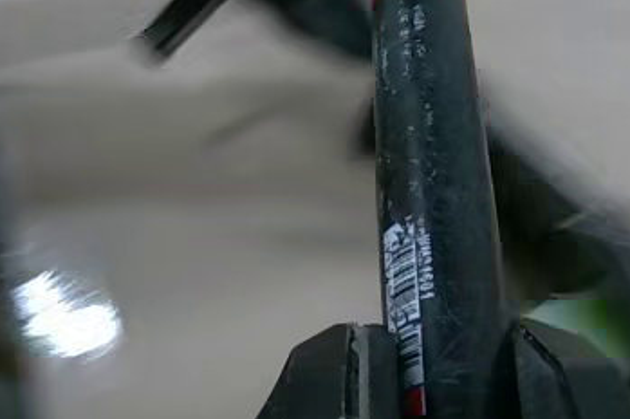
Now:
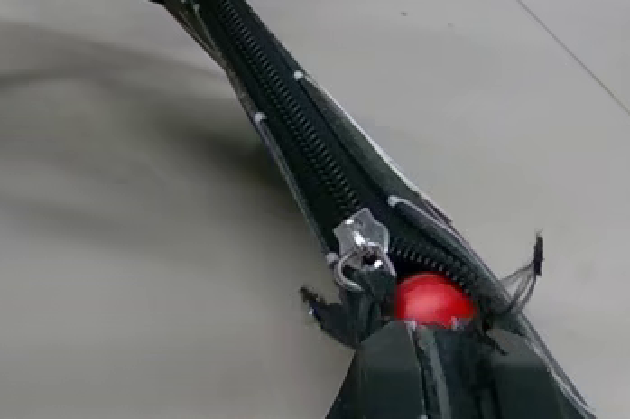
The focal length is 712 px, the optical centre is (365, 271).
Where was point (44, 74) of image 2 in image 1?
[266, 123]
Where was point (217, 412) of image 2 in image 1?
hidden
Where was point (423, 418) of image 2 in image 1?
on the gripper
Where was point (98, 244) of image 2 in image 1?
[342, 263]
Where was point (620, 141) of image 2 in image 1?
out of view
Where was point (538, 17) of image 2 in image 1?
out of view
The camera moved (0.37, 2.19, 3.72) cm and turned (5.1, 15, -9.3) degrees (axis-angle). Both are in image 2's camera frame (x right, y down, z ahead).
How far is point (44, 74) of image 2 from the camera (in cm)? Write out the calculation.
Same point in image 1: (266, 123)
Lens distortion: small
Corrected for the turn = (266, 123) rotated by (-5.1, -15, 9.3) degrees = (90, 150)
Shift in y = 150 − 74 = 76 px
Pixels from centre = 150 − 271 = -121 px
Depth = (focal length × move down − pixels from centre × move ahead) / shift = (712 × 2.19 − (-121) × 3.72) / 76 = (1559.28 − (-450.12)) / 76 = 2009.4 / 76 = 26.4 cm
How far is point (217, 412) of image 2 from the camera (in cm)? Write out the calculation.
Same point in image 1: hidden, so can't triangulate
Estimated depth ≈ 19.4 cm
